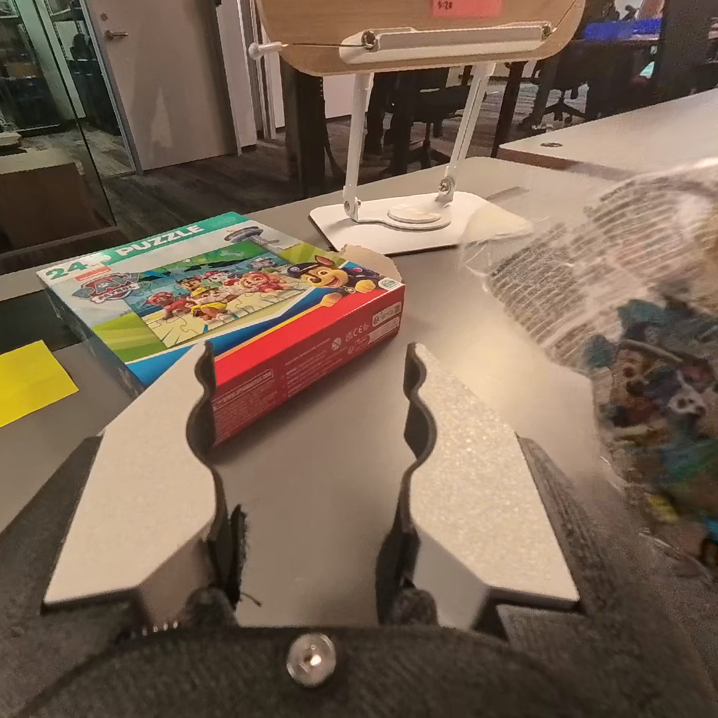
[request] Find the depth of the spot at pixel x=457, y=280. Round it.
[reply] The spot at pixel x=457, y=280 sits about 15 inches away.
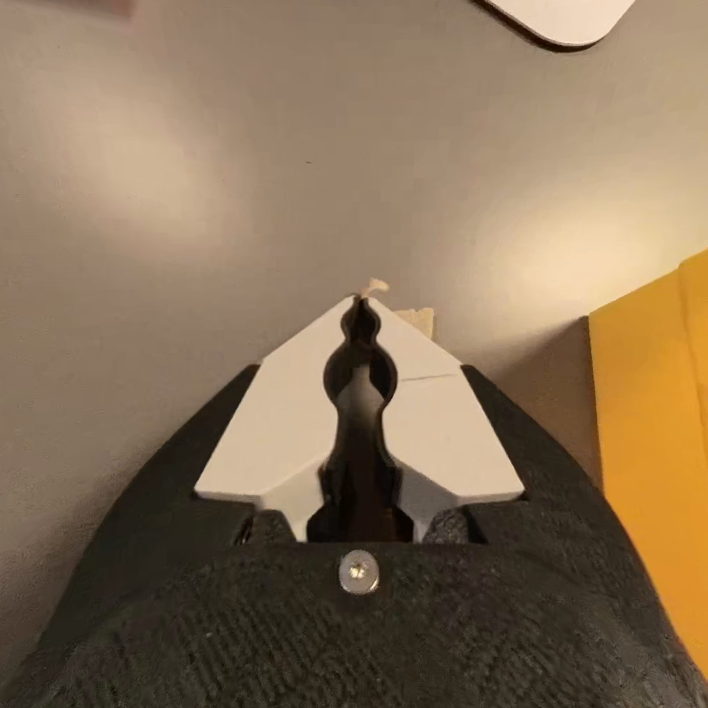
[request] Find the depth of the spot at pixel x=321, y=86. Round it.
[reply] The spot at pixel x=321, y=86 sits about 7 inches away.
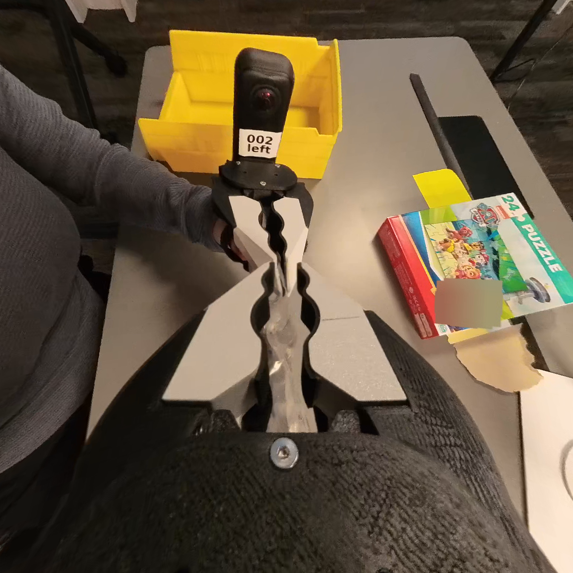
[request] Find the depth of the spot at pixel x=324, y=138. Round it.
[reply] The spot at pixel x=324, y=138 sits about 14 inches away.
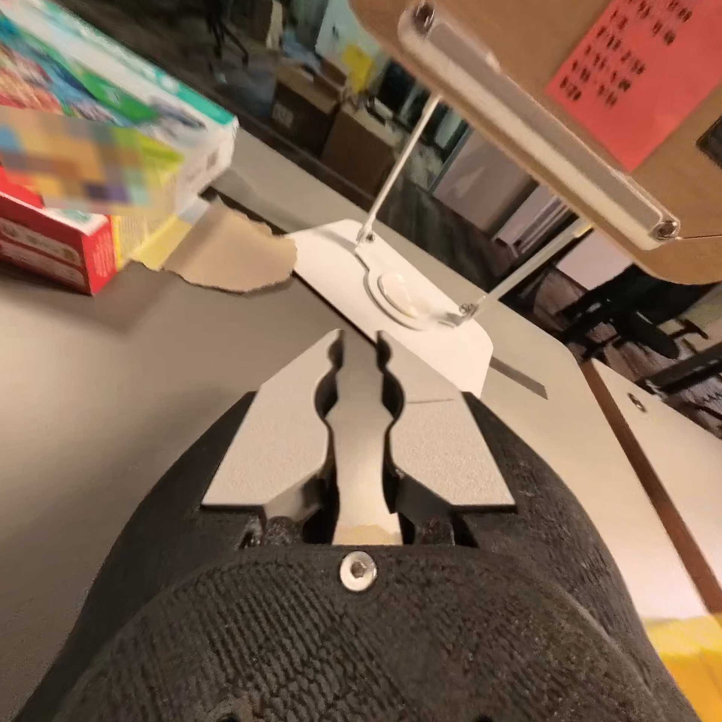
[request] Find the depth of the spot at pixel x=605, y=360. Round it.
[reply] The spot at pixel x=605, y=360 sits about 94 inches away.
